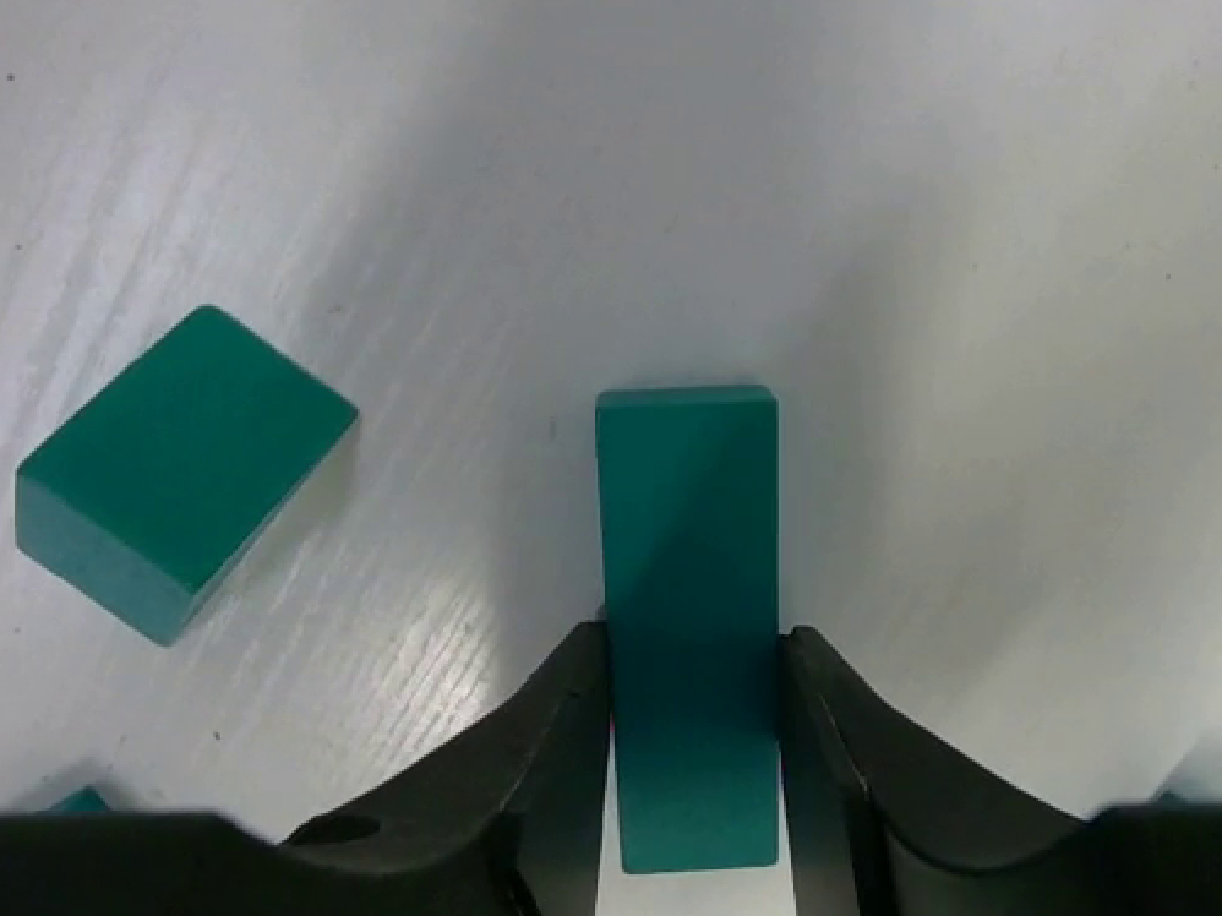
| the cube-like teal block at x=184, y=466 major axis length (mm) | 44 |
| width across the cube-like teal block at x=184, y=466 (mm) | 26 |
| the teal-green bar block at x=689, y=522 z distance from camera (mm) | 136 |
| the cube-like teal block at x=184, y=466 → the teal-green bar block at x=689, y=522 length (mm) | 66 |
